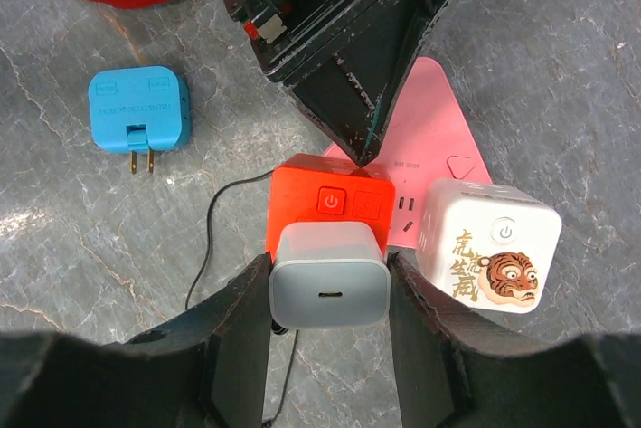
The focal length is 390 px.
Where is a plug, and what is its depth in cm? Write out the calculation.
Pixel: (136, 95)
Opposite edges: (90, 124), (189, 116)
Size in pixels = √((189 − 90)² + (124 − 116)²) = 99 px
Actual size ≈ 6.8 cm
Distance from the camera = focal length × actual size ÷ size in pixels = 390 × 6.8 ÷ 99 = 26.8 cm
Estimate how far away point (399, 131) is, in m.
0.24
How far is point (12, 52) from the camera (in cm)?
28.7
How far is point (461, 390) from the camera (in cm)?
6.2
